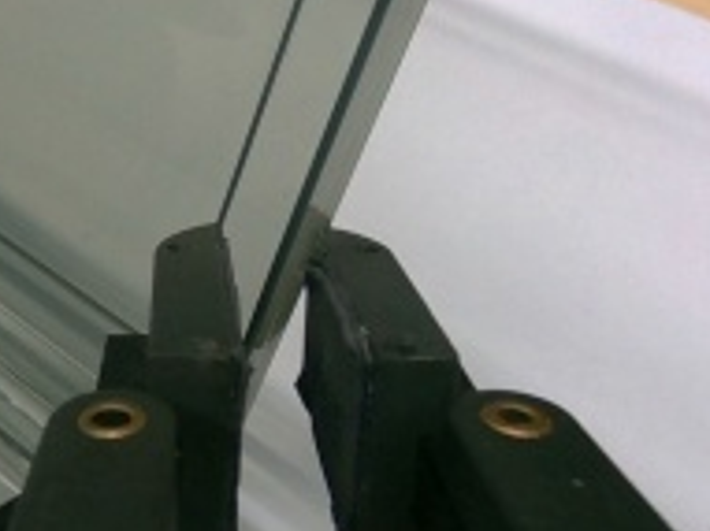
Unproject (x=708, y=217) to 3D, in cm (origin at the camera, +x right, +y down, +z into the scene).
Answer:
(7.3, -1.0, 18.7)

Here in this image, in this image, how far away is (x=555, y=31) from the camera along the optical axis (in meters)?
0.212

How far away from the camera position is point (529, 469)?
6.7 cm

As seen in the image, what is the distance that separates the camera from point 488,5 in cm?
21.5

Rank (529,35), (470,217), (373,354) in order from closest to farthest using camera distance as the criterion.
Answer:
(373,354)
(470,217)
(529,35)

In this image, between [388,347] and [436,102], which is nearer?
[388,347]

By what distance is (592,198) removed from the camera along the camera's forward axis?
0.615 ft

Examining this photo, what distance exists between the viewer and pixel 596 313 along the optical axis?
0.173 m

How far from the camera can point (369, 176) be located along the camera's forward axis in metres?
0.186

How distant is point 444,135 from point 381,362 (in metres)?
0.125

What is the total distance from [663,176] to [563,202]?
2.3 cm

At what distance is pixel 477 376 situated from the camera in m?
0.164

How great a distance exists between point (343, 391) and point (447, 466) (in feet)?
0.049

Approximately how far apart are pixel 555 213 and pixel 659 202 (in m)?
0.022

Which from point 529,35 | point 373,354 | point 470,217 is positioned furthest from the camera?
point 529,35

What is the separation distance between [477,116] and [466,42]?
2.4 centimetres

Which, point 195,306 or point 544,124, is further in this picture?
point 544,124

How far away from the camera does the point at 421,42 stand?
208 mm

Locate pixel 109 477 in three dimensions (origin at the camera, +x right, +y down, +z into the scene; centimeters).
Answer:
(-1.9, 1.7, 6.1)

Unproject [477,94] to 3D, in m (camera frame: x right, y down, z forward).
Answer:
(0.028, -0.041, 0.200)

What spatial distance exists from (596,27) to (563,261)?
0.229ft

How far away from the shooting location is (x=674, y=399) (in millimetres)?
166
